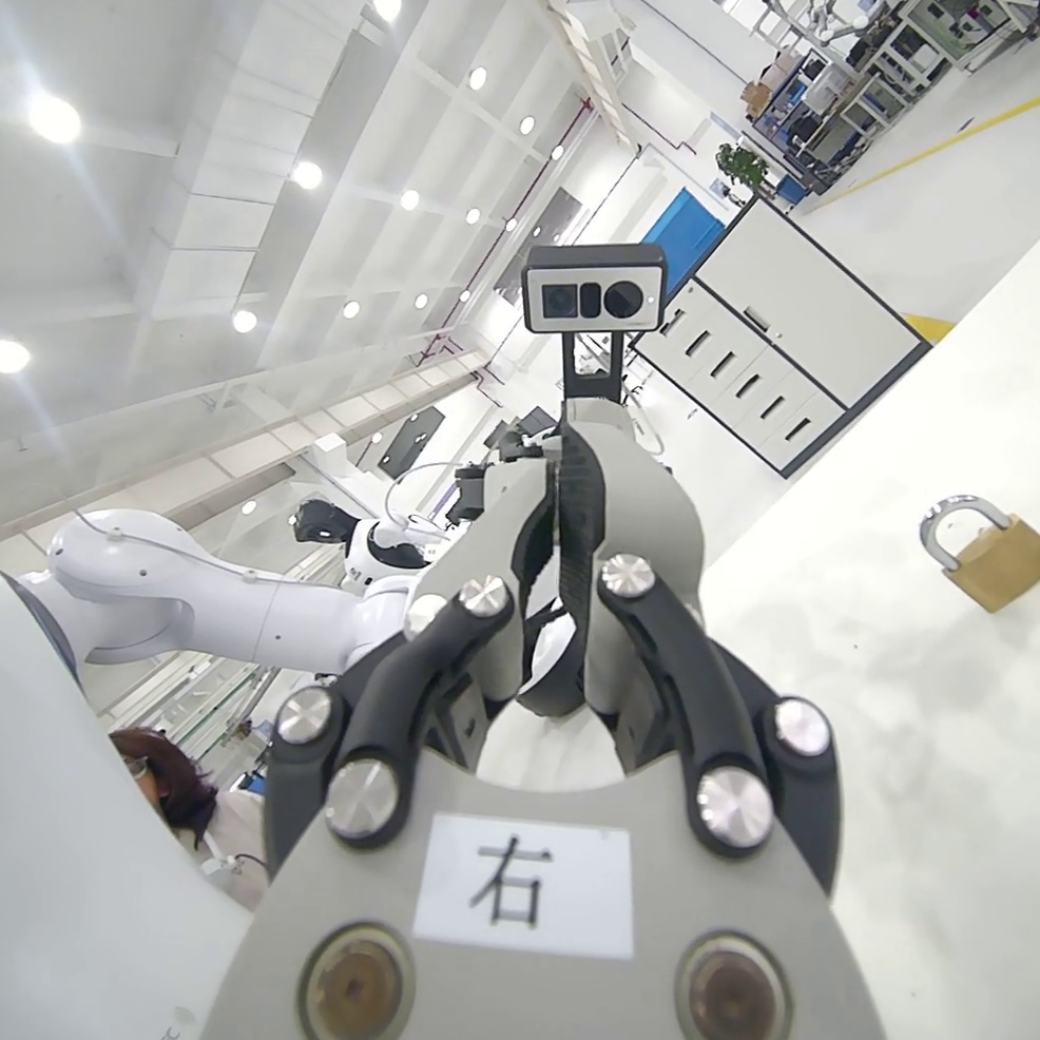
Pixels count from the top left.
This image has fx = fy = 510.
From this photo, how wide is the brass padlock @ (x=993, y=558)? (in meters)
That'd be about 0.043 meters.
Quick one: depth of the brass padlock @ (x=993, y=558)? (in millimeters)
Depth: 237 millimeters.
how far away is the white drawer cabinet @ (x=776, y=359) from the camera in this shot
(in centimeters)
That's 196.4 centimeters.
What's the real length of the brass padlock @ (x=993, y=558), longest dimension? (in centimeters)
close to 6.1 centimeters
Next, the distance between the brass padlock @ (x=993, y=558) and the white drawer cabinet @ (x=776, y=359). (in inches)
It comes to 76.1 inches.
